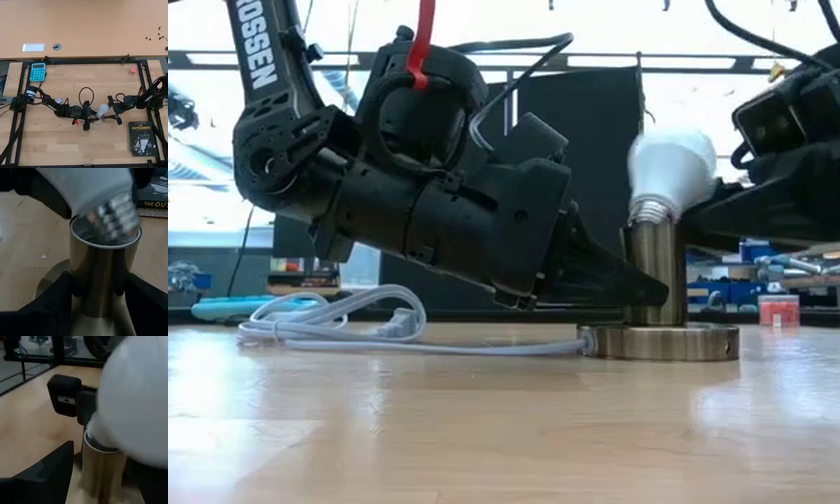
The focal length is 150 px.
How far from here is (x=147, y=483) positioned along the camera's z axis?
0.077 meters

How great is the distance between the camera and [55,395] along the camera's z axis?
0.676ft

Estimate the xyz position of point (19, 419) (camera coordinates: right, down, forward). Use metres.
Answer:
(-0.125, 0.000, 0.293)

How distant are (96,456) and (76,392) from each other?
9.9cm

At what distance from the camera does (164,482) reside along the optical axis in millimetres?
62

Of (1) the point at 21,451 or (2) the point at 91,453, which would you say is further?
(1) the point at 21,451

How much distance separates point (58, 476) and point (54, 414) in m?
0.245

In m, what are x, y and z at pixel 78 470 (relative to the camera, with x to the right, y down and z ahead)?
(-0.006, 0.064, 0.193)

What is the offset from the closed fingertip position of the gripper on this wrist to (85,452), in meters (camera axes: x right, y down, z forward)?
(-0.011, 0.008, 0.018)

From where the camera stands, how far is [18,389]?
16.96 inches

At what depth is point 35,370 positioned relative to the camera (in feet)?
1.960

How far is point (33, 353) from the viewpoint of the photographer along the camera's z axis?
735mm

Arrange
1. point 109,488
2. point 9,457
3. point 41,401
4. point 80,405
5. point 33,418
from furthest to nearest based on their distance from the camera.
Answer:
point 41,401 > point 33,418 > point 9,457 > point 80,405 > point 109,488

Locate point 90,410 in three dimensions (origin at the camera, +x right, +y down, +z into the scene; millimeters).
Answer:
(8, -12, 184)

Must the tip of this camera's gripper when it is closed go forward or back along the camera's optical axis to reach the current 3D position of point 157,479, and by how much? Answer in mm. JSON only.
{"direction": "back", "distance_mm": 42}

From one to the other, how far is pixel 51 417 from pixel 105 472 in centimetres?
19.6

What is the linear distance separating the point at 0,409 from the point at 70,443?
0.940 ft

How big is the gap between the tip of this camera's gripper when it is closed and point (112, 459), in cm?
1.9

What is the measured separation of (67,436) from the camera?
0.249 m

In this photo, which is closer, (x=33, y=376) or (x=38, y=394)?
(x=38, y=394)

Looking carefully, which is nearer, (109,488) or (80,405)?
(109,488)

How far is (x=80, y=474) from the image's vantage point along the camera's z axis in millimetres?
186

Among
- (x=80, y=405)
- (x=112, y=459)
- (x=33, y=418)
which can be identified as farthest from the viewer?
(x=33, y=418)

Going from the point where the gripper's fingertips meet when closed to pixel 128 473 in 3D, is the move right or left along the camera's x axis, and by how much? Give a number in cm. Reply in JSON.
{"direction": "right", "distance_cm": 4.2}

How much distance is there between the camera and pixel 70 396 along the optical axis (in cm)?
19.6

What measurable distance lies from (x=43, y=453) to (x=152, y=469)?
0.173m
